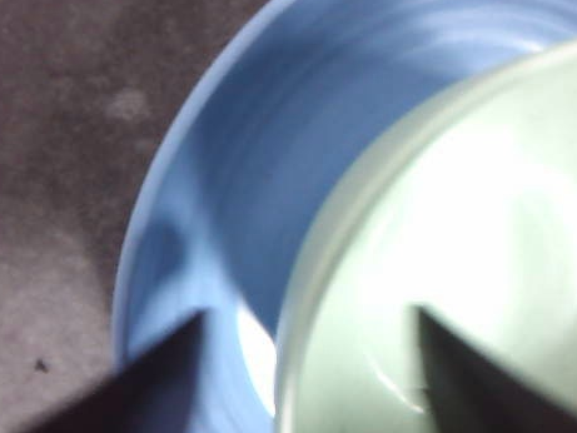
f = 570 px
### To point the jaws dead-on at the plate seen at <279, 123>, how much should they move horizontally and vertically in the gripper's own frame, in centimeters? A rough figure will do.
You'd move 1cm left and 4cm up.

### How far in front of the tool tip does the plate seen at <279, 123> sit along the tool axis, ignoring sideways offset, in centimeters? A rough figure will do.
The plate seen at <279, 123> is 3cm ahead.

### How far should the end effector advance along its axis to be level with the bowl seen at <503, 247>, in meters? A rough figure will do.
About 0.04m along the axis.

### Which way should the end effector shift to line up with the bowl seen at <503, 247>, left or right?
I'd say right.

